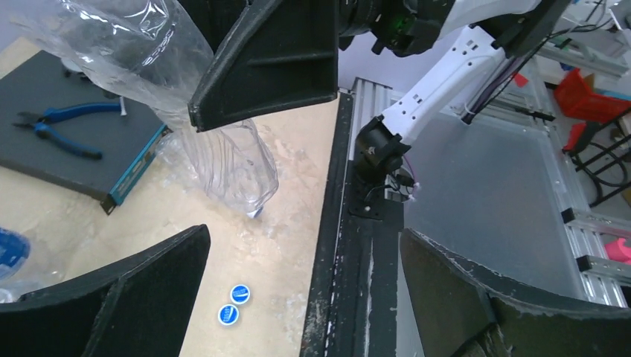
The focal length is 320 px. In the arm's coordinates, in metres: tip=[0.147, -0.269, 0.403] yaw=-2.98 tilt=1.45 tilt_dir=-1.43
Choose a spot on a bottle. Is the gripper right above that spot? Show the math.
Bottle: at (135, 42)
Where the gripper would land: (263, 348)
Gap right in the image ≈ -0.073 m
Gap up in the image ≈ 0.044 m
Image right, in the arm's axes = (cos(yaw), sin(yaw)) = (cos(-2.98), sin(-2.98)) = (-0.987, -0.161)
Image up, in the arm's axes = (-sin(yaw), cos(yaw)) = (0.161, -0.987)
Move = gap right * image right + gap up * image up = -0.073 * (-0.987, -0.161) + 0.044 * (0.161, -0.987) = (0.079, -0.032) m
Target = tip + move = (0.147, -0.269) + (0.079, -0.032) = (0.226, -0.301) m
Distance to move = sqrt(0.079^2 + (-0.032)^2) = 0.085 m
Lined up (within 0.02 m)? 0.085 >= 0.02, so no
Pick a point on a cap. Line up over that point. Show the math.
Cap: at (239, 293)
Where the gripper would land: (263, 348)
Gap right in the image ≈ -0.042 m
Gap up in the image ≈ 0.072 m
Image right, in the arm's axes = (cos(yaw), sin(yaw)) = (cos(-2.98), sin(-2.98)) = (-0.987, -0.161)
Image up, in the arm's axes = (-sin(yaw), cos(yaw)) = (0.161, -0.987)
Move = gap right * image right + gap up * image up = -0.042 * (-0.987, -0.161) + 0.072 * (0.161, -0.987) = (0.053, -0.064) m
Target = tip + move = (0.147, -0.269) + (0.053, -0.064) = (0.200, -0.333) m
Distance to move = sqrt(0.053^2 + (-0.064)^2) = 0.083 m
Lined up before moving (within 0.02 m)? 0.083 >= 0.02, so no
